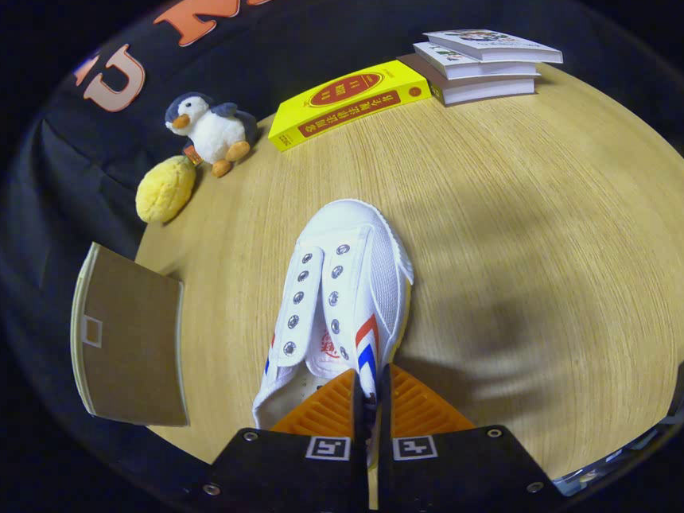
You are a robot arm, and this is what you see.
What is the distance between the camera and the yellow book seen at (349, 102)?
32.7 centimeters.
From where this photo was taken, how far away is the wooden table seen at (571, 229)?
15.7 centimeters.
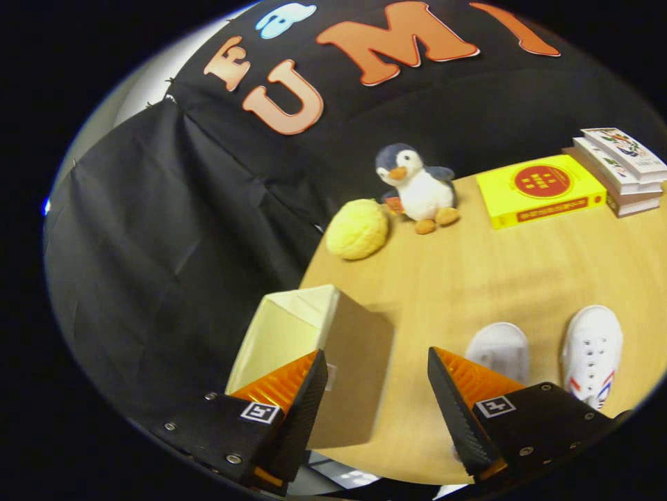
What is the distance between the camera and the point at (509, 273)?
28.5 centimeters.
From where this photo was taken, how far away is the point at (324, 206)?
108.2 centimeters.
